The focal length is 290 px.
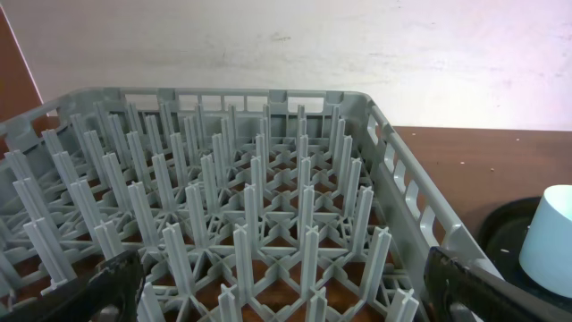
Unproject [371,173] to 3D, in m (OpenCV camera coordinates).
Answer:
(0.121, 0.016, 0.415)

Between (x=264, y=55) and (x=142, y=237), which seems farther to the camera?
(x=264, y=55)

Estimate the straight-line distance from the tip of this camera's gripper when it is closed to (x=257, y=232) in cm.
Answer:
20.6

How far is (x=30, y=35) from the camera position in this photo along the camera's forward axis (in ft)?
1.828

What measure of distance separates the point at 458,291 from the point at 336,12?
53.8cm

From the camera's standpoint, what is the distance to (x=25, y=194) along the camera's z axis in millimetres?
268

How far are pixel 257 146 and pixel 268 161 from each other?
3.15 inches

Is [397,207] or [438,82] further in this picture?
[438,82]

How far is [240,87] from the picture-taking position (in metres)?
0.593

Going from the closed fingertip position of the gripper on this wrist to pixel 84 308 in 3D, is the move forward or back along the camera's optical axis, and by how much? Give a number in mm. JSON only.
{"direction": "back", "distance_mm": 27}

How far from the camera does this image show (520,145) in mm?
556

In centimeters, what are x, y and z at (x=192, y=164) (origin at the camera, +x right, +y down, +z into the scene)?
(-14.1, 0.3, 43.4)

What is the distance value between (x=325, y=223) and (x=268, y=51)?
36.5 cm

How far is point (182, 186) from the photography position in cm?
38.9

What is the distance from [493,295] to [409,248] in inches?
8.96

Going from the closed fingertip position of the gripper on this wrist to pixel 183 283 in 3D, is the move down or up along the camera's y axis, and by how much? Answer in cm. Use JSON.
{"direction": "down", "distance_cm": 6.8}

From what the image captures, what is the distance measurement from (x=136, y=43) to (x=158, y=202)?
1.192 feet

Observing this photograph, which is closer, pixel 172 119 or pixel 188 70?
pixel 172 119

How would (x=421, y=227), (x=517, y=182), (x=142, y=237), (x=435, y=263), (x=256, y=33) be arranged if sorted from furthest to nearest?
(x=256, y=33)
(x=517, y=182)
(x=142, y=237)
(x=421, y=227)
(x=435, y=263)

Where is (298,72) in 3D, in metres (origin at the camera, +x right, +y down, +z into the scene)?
(0.022, -0.177, 0.575)

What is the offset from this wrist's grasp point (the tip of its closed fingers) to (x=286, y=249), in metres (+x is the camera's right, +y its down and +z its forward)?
(0.001, 0.057, 0.204)

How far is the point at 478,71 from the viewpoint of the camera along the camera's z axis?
56.1 centimetres

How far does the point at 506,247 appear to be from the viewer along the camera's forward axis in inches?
12.70

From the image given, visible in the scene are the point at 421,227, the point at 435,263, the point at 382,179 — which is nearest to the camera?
the point at 435,263

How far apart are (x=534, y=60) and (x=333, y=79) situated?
38.0cm

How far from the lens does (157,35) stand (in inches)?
21.60

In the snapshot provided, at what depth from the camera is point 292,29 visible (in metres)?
0.536
